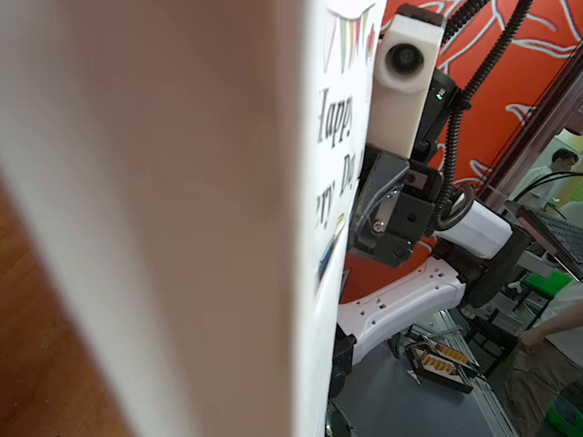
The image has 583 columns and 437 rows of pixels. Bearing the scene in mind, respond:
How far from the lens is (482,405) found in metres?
0.830

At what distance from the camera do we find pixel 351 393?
650 mm

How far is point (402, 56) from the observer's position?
24.9 centimetres

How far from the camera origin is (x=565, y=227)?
0.722 metres

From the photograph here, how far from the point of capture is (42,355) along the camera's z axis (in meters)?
0.431

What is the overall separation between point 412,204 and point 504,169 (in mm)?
554

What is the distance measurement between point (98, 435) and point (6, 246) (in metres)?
0.303

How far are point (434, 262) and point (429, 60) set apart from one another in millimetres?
347

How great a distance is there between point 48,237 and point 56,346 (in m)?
0.500

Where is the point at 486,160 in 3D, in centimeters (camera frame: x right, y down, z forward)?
(37.1, -10.3, 74.1)

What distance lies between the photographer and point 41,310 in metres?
0.479

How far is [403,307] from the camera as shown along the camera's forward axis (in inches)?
20.30

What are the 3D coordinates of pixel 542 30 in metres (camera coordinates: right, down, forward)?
(0.419, -0.294, 0.656)

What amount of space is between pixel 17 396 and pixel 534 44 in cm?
86.9

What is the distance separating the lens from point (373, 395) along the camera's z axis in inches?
26.55

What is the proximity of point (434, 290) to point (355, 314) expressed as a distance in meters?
0.115

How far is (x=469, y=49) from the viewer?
0.666 metres

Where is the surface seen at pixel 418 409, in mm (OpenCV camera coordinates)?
(232, 329, 707)
